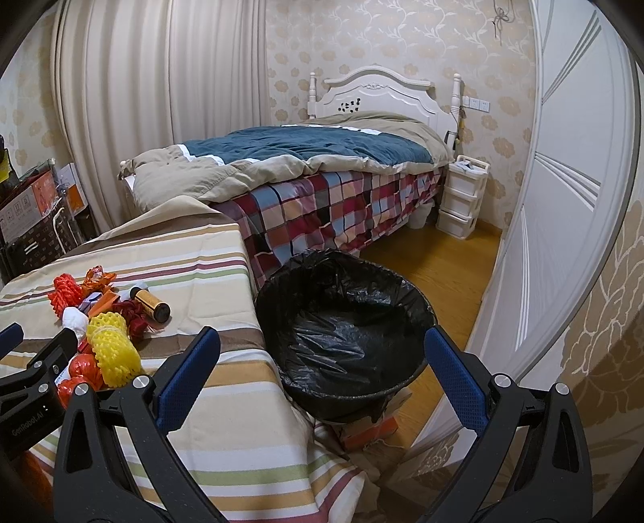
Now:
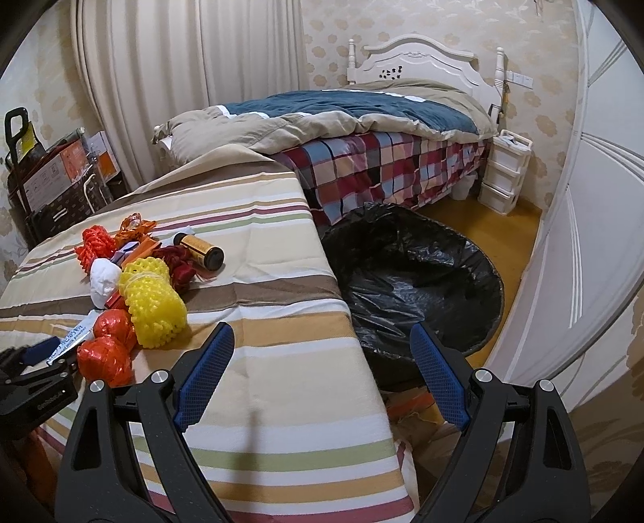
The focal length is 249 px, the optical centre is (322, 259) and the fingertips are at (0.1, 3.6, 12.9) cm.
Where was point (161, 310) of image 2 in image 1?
[120, 358]
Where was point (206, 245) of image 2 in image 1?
[155, 301]
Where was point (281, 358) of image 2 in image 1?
[214, 398]
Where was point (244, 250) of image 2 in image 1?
[187, 305]
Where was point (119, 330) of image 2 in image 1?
[89, 372]
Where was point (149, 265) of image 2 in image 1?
[109, 319]
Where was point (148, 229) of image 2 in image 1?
[109, 280]
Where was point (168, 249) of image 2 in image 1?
[124, 303]
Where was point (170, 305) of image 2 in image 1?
[126, 354]
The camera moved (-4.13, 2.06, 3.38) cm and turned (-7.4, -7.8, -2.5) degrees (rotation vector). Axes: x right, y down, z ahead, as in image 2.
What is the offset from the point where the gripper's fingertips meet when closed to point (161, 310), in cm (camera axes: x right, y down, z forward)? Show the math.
Same point in image 1: (120, 358)
Lens distortion: too large to triangulate
Depth by eye ≈ 14.0 cm
Right of the camera ≈ -10.9 cm
Down from the camera ≈ 3.4 cm
Offset = (right, down, depth) − fingertips = (-10.9, 3.4, 14.0) − (0.1, 3.6, 12.9) = (-11.0, -0.2, 1.1) cm
If I closed now, would that point be between the fingertips? no
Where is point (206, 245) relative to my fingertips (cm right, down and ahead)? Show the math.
Same point in image 1: (155, 301)
Lens distortion: too large to triangulate
Depth by eye ≈ 21.5 cm
Right of the camera ≈ -10.9 cm
Down from the camera ≈ -1.3 cm
Offset = (right, down, depth) − fingertips = (-10.9, -1.3, 21.5) − (0.1, 3.6, 12.9) = (-11.0, -4.9, 8.6) cm
If I closed now, would that point be between the fingertips? no
